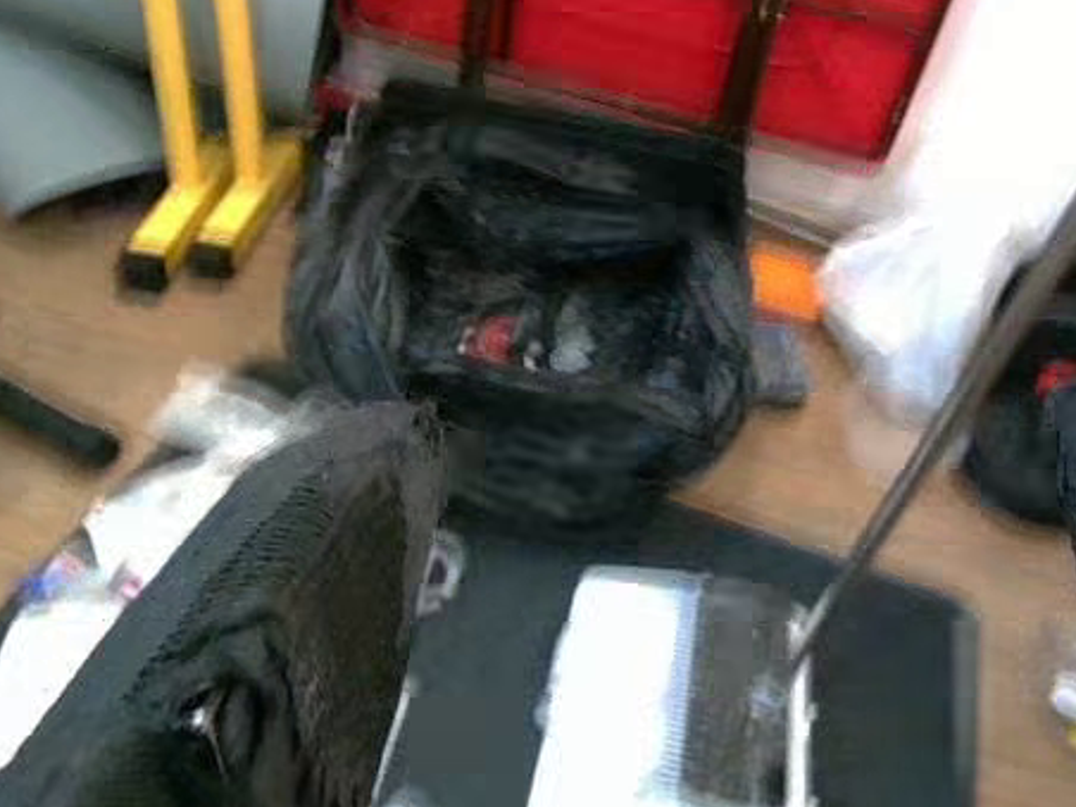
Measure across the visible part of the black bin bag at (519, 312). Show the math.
Actual size: about 47.3 cm
Endpoints: (294, 271), (748, 355)
Apparent size = sqrt((748 - 294)^2 + (355 - 271)^2) = 462 px
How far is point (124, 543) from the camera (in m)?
0.888
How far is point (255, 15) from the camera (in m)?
1.245
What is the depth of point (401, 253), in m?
1.084
